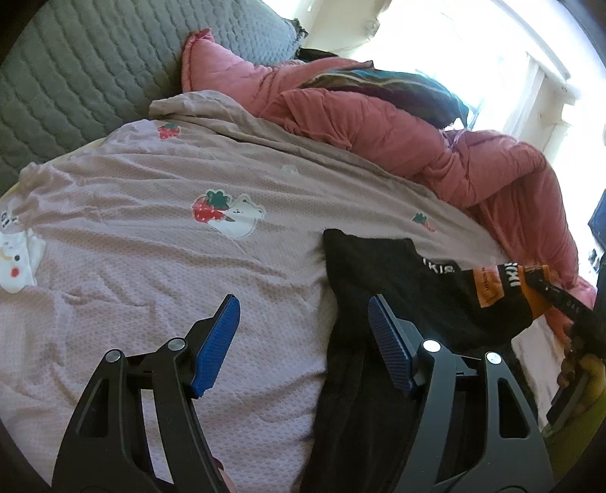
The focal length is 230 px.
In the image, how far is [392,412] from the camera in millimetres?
146

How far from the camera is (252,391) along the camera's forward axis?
13.5cm

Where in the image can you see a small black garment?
(383, 288)

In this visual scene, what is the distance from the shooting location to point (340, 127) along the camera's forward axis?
48.5cm

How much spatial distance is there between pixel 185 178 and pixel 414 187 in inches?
20.71

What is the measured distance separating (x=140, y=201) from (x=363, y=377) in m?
0.316

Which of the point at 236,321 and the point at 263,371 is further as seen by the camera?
the point at 263,371

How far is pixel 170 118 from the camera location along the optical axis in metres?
0.419

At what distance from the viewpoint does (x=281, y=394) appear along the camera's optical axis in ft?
0.471

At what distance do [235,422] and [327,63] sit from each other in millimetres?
836

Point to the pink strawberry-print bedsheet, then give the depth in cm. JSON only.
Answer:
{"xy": [159, 243], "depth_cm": 20.8}

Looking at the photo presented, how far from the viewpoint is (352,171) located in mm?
517

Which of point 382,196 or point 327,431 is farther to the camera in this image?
point 382,196

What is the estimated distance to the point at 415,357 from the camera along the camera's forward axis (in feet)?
0.226

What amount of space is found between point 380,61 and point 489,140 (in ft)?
7.186

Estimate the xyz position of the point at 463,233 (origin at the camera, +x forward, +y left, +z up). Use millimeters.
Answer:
(534, -443, 24)

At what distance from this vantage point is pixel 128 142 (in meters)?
0.292

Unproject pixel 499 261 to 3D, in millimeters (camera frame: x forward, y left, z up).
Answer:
(516, -593, -58)

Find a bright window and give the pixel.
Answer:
[474,49]

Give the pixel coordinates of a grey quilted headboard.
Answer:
[76,76]

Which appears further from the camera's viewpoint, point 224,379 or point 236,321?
point 224,379
